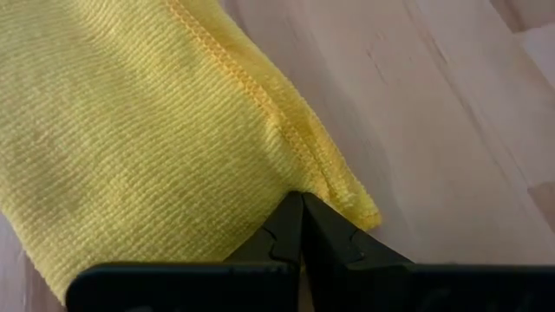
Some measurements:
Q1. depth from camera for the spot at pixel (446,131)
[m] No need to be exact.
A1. 0.10 metres

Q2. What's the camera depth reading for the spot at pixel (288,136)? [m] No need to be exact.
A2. 0.10 metres

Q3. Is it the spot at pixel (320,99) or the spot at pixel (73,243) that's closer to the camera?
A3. the spot at pixel (73,243)

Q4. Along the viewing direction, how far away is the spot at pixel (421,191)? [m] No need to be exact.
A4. 0.10 metres

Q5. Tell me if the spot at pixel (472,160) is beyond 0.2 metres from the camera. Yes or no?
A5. no

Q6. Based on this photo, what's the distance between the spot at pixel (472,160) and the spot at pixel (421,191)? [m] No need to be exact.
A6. 0.02 metres

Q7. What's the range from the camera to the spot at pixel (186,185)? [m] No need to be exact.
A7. 0.09 metres

